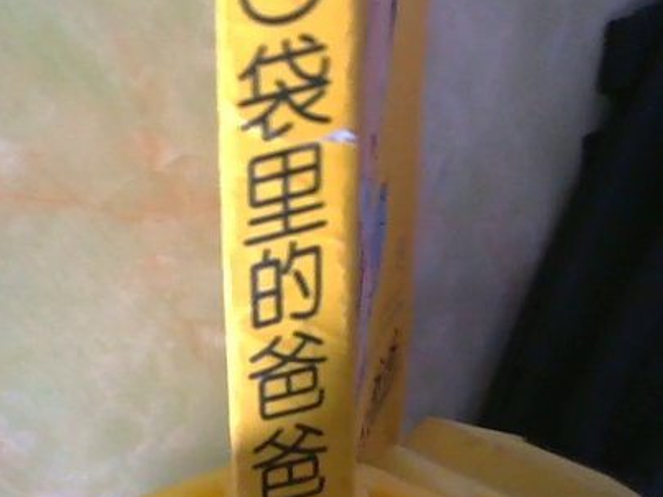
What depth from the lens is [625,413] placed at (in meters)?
0.230

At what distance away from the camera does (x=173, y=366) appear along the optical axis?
0.155 meters

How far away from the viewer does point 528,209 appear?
245 millimetres

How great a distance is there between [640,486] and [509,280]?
8.1 cm

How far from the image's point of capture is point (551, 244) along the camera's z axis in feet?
0.854

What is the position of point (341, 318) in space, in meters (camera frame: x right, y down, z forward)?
(0.001, 0.006, 0.052)

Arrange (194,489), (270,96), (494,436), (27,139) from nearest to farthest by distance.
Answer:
(270,96)
(194,489)
(27,139)
(494,436)

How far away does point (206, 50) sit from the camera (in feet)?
0.474

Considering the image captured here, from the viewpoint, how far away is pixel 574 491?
176mm

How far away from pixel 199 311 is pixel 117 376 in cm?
2.5

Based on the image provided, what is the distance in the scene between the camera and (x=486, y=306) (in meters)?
0.240

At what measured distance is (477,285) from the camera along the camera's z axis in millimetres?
234

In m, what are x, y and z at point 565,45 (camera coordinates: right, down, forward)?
(0.084, -0.073, 0.238)

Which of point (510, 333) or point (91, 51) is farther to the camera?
point (510, 333)

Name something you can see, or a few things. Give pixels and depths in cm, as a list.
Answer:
- yellow book [282, 191]: 4.9 cm

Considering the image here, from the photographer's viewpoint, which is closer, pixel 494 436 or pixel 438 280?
pixel 494 436

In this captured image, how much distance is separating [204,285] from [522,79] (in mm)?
136

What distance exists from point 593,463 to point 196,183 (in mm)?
168
